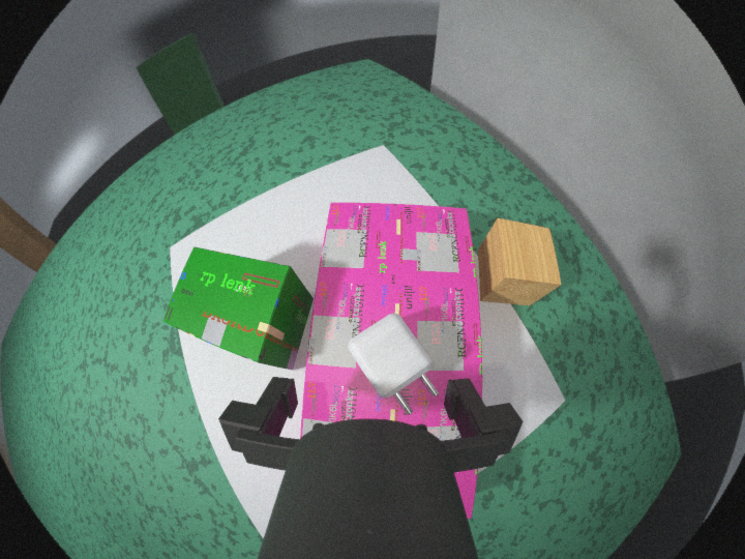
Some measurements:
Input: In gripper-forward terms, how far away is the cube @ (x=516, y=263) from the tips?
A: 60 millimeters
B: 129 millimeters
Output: A
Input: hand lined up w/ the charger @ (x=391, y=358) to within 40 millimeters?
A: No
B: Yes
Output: B
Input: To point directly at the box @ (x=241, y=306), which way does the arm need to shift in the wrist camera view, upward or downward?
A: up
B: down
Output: A
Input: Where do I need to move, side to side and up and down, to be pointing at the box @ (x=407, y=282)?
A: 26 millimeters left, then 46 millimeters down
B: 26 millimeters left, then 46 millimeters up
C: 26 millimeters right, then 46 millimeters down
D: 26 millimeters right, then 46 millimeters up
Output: D
